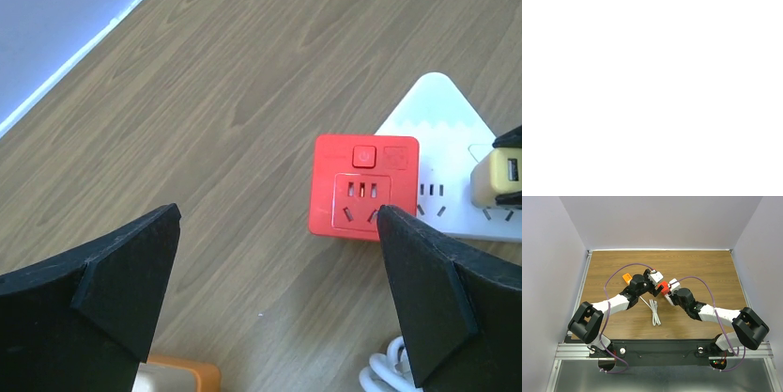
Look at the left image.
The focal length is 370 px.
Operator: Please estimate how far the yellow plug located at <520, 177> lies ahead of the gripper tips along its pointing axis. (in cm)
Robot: 3.2 centimeters from the fingertips.
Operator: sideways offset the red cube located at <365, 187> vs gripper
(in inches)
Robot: It's 1.8 inches right.
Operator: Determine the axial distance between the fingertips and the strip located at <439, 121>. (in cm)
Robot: The strip located at <439, 121> is 10.9 centimeters ahead.
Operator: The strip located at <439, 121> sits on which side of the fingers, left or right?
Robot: Going by the photo, right.
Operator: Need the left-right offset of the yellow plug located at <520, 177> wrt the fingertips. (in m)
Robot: Estimate: 0.122 meters right.
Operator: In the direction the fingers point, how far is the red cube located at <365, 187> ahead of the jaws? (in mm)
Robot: Approximately 40 millimeters.
